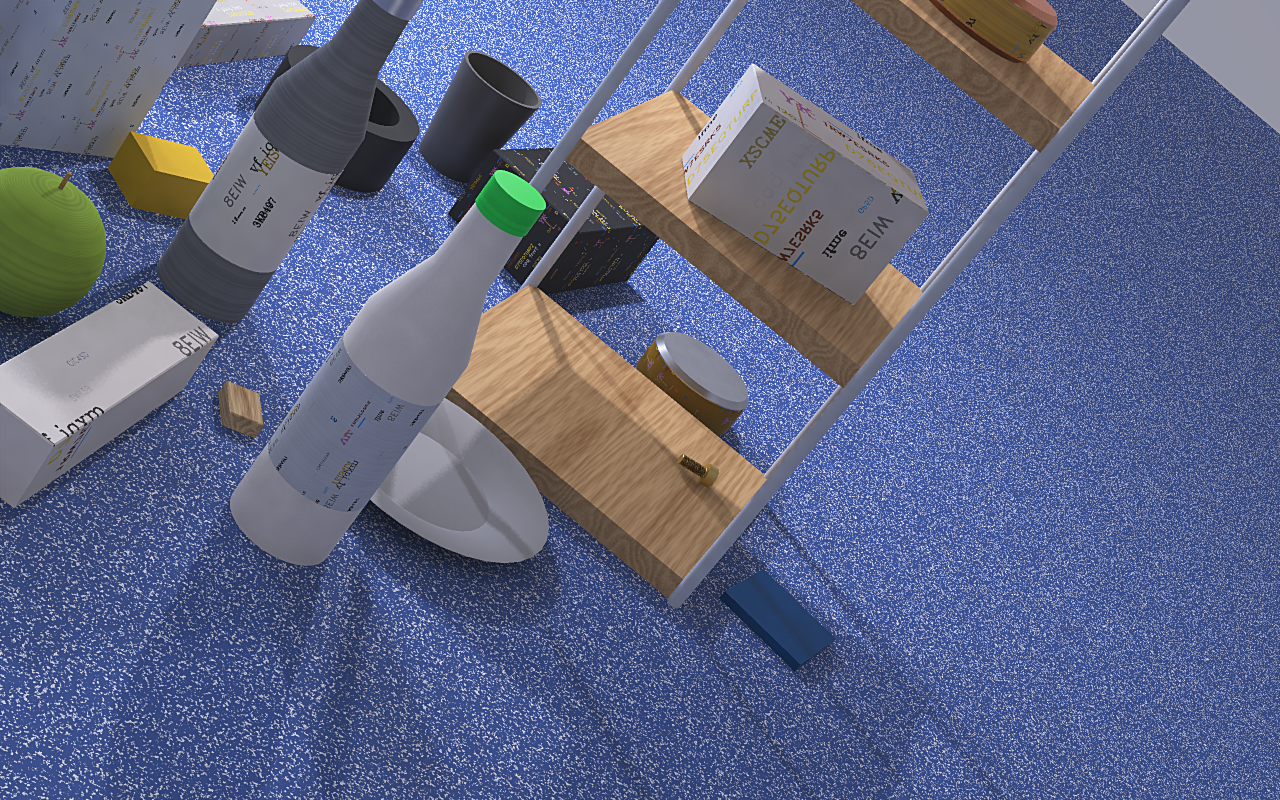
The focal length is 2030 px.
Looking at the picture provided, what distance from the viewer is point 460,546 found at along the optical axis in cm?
114.2

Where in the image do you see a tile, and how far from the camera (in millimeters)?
[777,619], 1330 millimeters

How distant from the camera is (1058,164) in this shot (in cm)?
316.7

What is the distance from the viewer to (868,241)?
1.261 m

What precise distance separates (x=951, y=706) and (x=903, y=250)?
3.003ft

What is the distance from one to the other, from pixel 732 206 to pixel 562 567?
9.59 inches

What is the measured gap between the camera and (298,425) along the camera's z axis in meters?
1.028

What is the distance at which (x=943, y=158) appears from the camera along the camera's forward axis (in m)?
2.709

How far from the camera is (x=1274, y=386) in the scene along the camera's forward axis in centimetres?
286.8

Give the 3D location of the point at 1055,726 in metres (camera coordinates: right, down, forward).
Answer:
(0.304, 0.239, 1.487)

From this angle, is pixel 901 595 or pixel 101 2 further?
pixel 901 595

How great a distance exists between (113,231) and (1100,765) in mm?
794

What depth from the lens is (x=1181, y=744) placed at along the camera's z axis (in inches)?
63.37

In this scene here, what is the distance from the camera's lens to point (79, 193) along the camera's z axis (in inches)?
41.83

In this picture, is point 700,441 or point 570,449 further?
point 700,441

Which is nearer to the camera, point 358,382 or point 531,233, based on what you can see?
point 358,382

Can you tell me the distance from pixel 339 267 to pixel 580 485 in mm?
228

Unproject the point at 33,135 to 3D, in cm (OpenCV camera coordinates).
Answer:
(-36.3, -15.8, 121.6)

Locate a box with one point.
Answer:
(803, 185)
